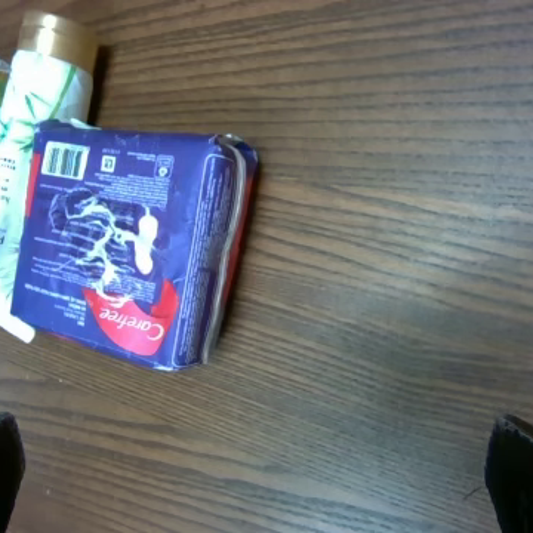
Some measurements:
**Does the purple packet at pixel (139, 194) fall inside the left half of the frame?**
Yes.

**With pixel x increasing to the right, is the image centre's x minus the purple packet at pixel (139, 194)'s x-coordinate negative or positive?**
Positive.

